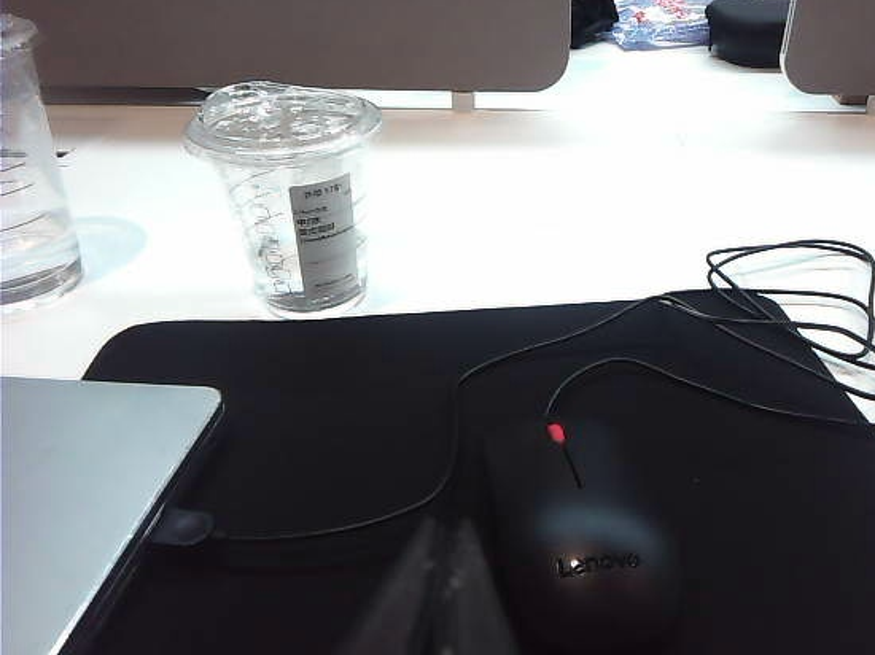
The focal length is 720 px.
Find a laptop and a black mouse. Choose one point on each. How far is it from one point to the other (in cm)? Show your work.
Laptop: at (97, 452), depth ~ 28.0 cm
Black mouse: at (584, 558), depth ~ 23.3 cm
Offset in the image plane ~ 18.5 cm
Depth offset = 28.0 - 23.3 = 4.7 cm
Total distance = sqrt(offset in the image plane**2 + depth offset**2) = sqrt(18.5**2 + 4.7**2) = 19.1 cm
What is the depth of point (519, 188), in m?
0.562
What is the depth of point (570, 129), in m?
0.680
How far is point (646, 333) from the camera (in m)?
0.387
